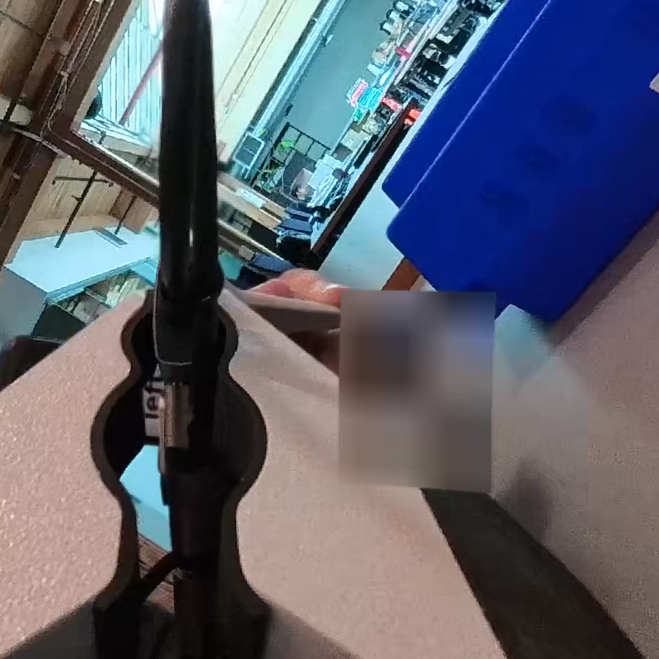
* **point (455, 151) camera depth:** 35.2 cm
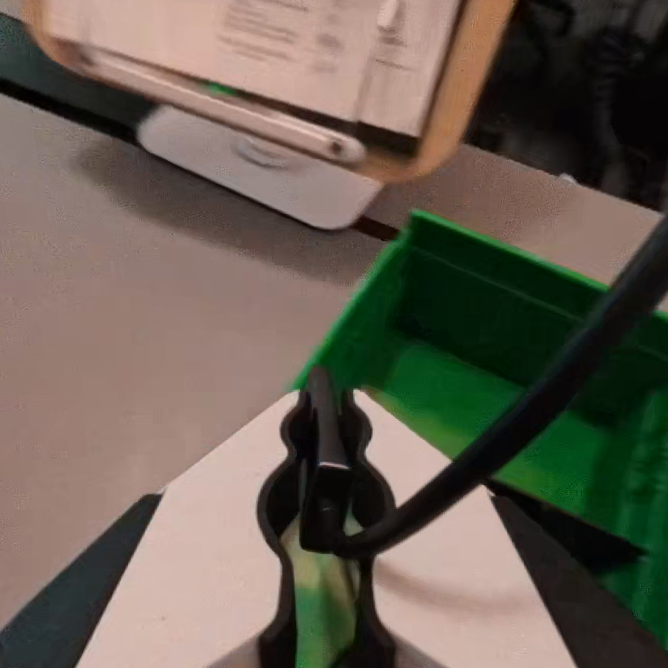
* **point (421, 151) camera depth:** 39.4 cm
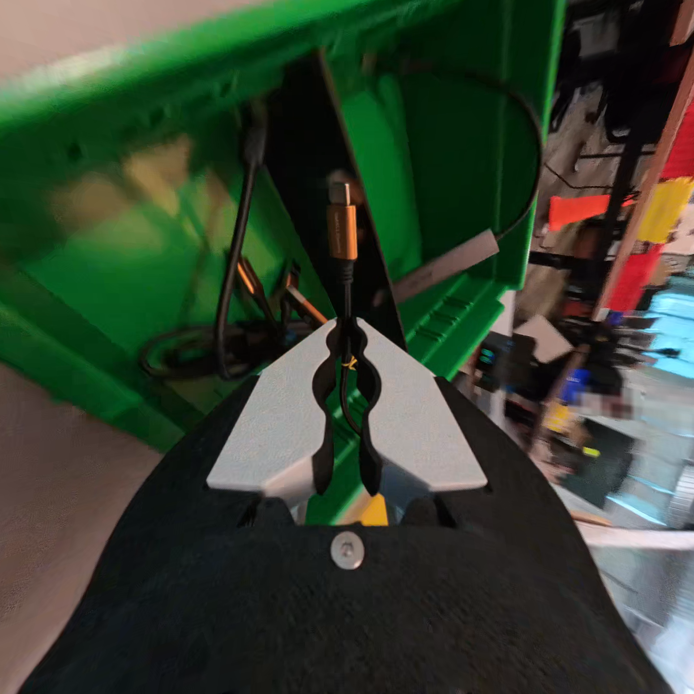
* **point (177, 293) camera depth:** 16.6 cm
